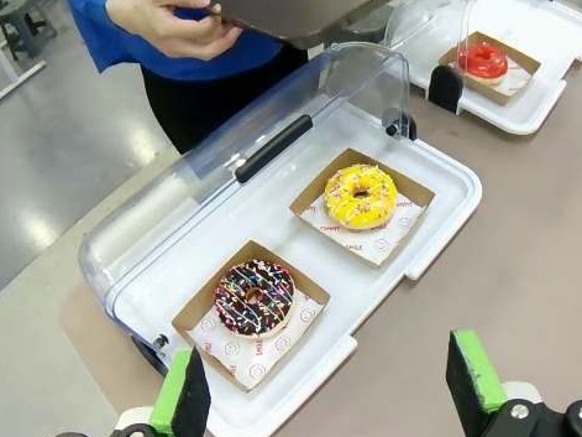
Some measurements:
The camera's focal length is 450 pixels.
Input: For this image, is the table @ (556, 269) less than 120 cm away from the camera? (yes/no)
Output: yes
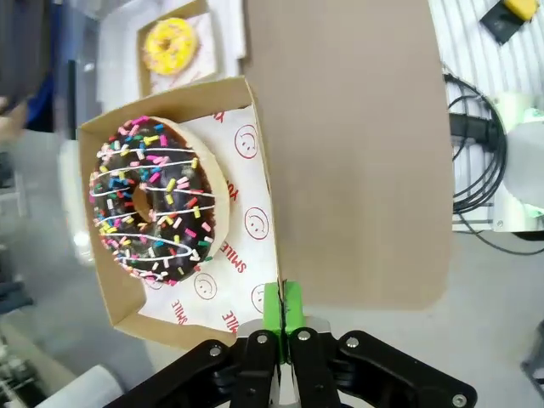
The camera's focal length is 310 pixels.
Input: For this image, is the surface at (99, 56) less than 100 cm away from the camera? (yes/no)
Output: yes
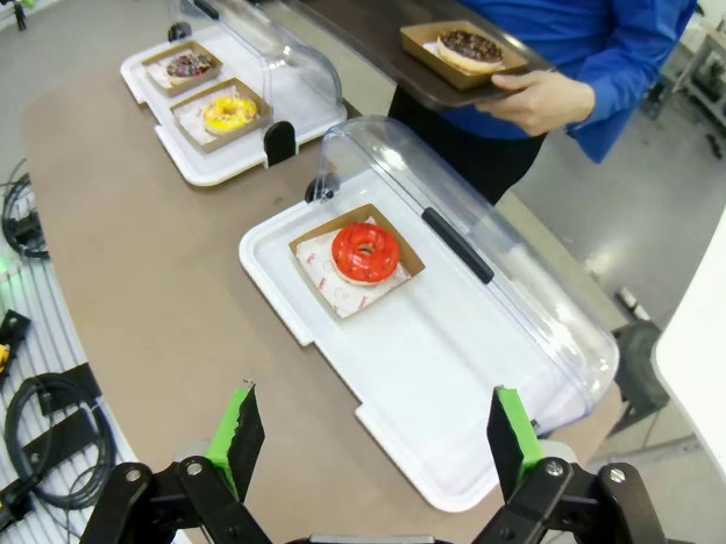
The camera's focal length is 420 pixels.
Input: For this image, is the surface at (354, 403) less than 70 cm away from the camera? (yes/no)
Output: yes
